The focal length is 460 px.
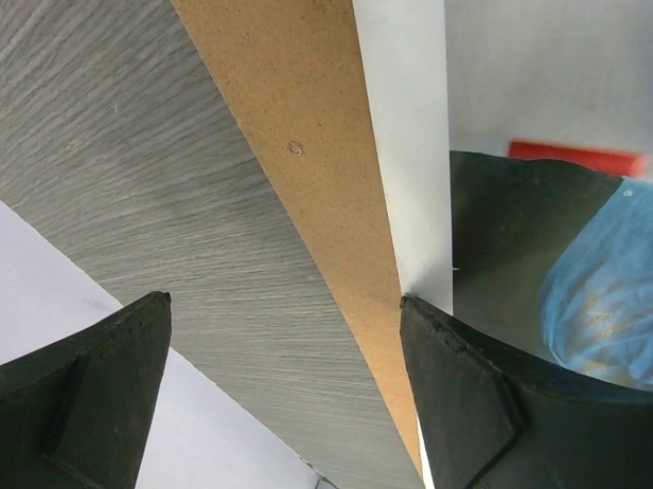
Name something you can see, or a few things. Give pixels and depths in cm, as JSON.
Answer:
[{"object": "white margin", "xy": [401, 114], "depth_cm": 10.1}]

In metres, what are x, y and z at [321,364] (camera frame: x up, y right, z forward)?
(-0.057, -0.003, 0.217)

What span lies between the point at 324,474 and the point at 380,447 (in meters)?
0.121

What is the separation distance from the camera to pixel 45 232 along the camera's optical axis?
0.718 feet

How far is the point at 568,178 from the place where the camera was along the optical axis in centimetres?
10.1

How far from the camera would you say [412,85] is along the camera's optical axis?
0.095 meters

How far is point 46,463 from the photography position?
0.070m

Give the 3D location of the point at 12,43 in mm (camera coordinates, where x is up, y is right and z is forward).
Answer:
(60, -94, 129)

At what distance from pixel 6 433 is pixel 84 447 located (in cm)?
2.7

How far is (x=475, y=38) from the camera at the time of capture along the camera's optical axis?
8.6 centimetres

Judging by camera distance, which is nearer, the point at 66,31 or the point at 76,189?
the point at 66,31

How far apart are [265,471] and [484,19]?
0.454 metres

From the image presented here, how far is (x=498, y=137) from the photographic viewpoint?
0.325 feet

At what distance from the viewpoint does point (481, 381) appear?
3.49 inches

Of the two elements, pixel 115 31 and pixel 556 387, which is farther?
pixel 115 31

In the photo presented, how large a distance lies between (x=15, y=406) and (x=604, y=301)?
0.429 ft

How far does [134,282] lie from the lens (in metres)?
0.225
